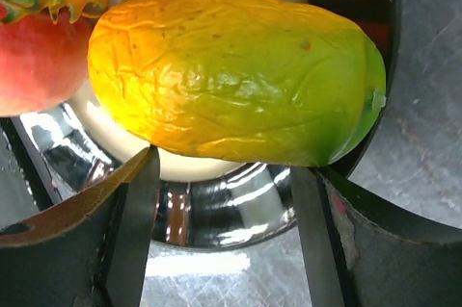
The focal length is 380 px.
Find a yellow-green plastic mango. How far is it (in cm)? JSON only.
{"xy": [208, 68], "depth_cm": 10.1}
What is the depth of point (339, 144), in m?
0.108
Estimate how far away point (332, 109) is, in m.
0.101
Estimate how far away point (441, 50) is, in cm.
13.7
